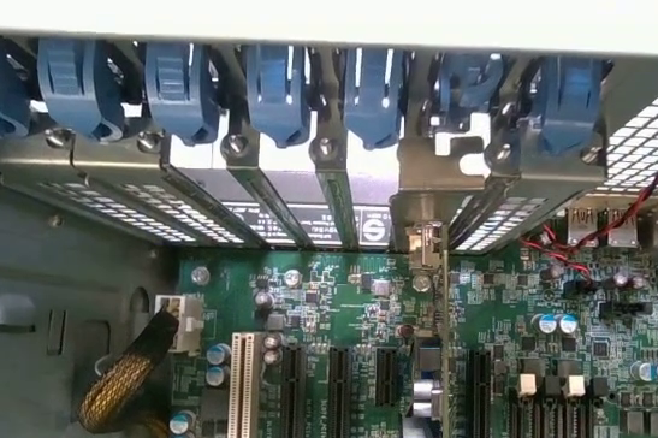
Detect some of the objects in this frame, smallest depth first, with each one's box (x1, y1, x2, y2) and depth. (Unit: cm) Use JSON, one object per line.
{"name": "blue plastic clip", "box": [146, 42, 220, 144], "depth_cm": 9.3}
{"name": "blue plastic clip", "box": [37, 39, 125, 142], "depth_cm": 9.3}
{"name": "blue plastic clip", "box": [344, 48, 404, 149], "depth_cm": 9.3}
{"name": "blue plastic clip", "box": [533, 58, 603, 155], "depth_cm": 9.4}
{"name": "blue plastic clip", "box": [245, 45, 310, 148], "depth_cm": 9.6}
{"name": "cylindrical capacitor", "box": [168, 410, 196, 434], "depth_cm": 20.1}
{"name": "cylindrical capacitor", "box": [206, 366, 230, 387], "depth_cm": 20.5}
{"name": "cylindrical capacitor", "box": [206, 343, 231, 366], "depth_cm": 20.7}
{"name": "cylindrical capacitor", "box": [630, 361, 653, 383], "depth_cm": 20.8}
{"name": "cylindrical capacitor", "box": [530, 314, 557, 335], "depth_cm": 20.9}
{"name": "black expansion slot", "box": [375, 347, 399, 407], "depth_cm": 21.1}

